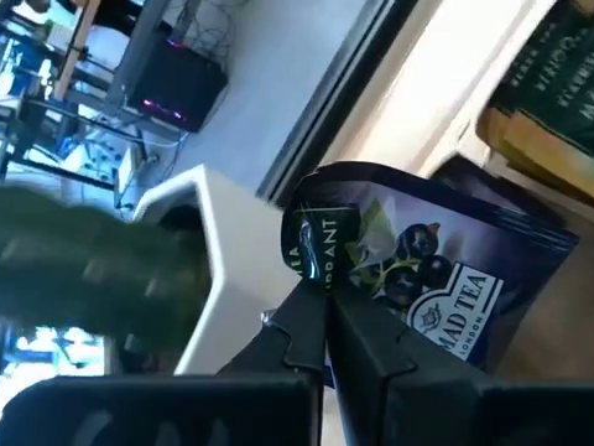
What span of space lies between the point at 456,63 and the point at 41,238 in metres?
0.255

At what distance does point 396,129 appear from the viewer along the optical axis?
280 mm

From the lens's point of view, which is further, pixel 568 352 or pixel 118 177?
pixel 118 177

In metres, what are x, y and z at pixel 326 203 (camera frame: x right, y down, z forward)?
(0.008, -0.005, 0.105)

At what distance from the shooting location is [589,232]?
0.485ft

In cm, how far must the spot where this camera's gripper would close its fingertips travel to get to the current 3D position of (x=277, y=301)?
8.0

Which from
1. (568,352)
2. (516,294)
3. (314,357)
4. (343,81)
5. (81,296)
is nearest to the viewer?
(314,357)

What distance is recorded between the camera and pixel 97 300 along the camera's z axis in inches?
7.17

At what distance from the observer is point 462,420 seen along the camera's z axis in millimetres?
40

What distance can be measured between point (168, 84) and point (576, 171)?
8.621ft

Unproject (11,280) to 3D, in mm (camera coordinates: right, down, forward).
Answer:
(-119, 24, 164)

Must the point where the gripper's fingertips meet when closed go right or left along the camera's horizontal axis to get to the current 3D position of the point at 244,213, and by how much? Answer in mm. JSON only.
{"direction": "left", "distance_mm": 38}

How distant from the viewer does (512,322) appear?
102 millimetres

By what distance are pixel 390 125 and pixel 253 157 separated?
183.6 cm

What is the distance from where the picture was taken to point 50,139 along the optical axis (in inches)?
120.68

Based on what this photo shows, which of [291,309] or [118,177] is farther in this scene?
[118,177]

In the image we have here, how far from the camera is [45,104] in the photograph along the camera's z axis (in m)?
2.842

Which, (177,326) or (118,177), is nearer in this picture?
(177,326)

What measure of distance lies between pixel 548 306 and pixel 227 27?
3007mm

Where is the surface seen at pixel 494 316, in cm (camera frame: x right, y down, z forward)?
(5.1, 2.4, 10.2)

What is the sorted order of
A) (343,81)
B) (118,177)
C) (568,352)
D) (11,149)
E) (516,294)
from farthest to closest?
1. (118,177)
2. (11,149)
3. (343,81)
4. (568,352)
5. (516,294)

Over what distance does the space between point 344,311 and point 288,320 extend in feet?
0.043

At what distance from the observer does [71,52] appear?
2.399m

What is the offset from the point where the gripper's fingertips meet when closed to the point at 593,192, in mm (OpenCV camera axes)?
(91, -31, 26)

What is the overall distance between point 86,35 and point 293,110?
148.1cm

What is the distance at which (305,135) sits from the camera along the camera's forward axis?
0.330 m

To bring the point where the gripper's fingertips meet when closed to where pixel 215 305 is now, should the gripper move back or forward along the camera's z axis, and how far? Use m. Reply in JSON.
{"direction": "forward", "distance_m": 0.053}
